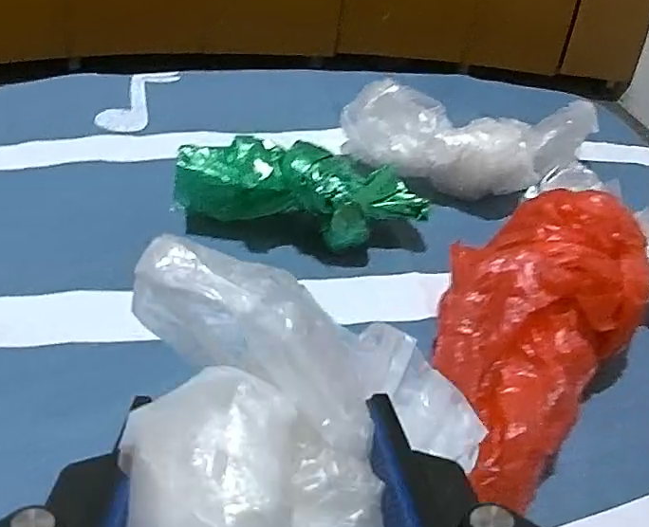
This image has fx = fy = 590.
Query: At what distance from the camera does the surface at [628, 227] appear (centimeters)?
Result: 22.2 centimeters
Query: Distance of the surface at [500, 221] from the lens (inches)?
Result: 12.4 inches
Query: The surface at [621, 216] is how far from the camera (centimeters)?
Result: 22.4 centimeters
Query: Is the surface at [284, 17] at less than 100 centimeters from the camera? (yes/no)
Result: no
